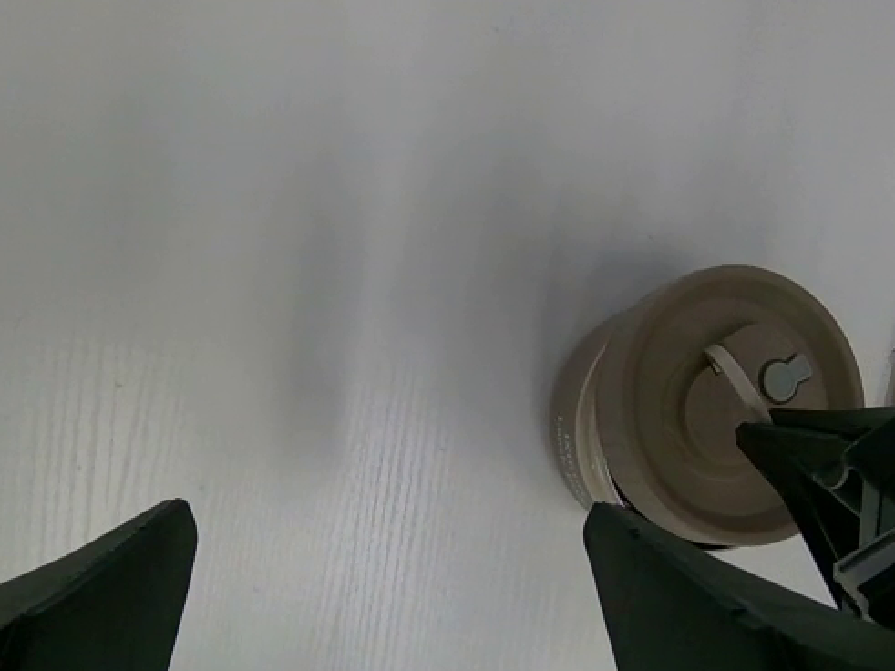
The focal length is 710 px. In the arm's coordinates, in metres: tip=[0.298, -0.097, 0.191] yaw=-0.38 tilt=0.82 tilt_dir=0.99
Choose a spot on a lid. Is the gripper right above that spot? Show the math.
Lid: pixel (675, 411)
Where the gripper would land: (317, 445)
Error right in the picture ≈ 0.139 m
Error up in the picture ≈ 0.019 m
Picture right, in the arm's axes = (cos(yaw), sin(yaw)) = (cos(-0.38), sin(-0.38)) = (0.929, -0.371)
Picture up, in the arm's axes = (-sin(yaw), cos(yaw)) = (0.371, 0.929)
Move = error right · picture right + error up · picture up = 0.139 · (0.929, -0.371) + 0.019 · (0.371, 0.929) = (0.136, -0.034) m
Goal = tip + move = (0.298, -0.097) + (0.136, -0.034) = (0.434, -0.131) m
Distance to move = √(0.136² + (-0.034)²) = 0.140 m
Lined up (within 0.02 m)? 0.140 ≥ 0.02, so no
